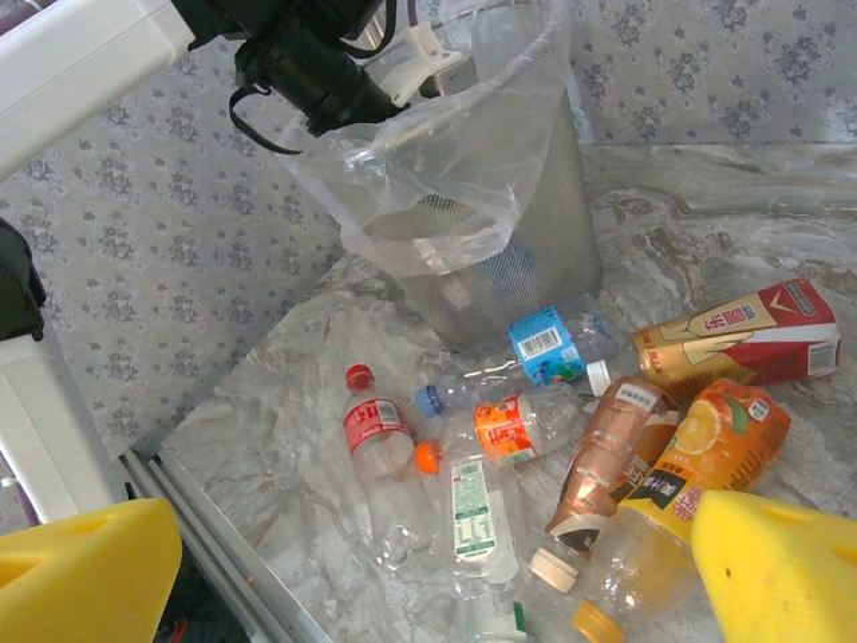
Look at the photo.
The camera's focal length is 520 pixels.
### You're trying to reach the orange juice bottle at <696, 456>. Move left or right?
right

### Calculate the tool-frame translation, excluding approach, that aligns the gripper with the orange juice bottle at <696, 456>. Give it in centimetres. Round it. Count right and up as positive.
(18, -16)

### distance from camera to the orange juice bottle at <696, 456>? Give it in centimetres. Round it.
35

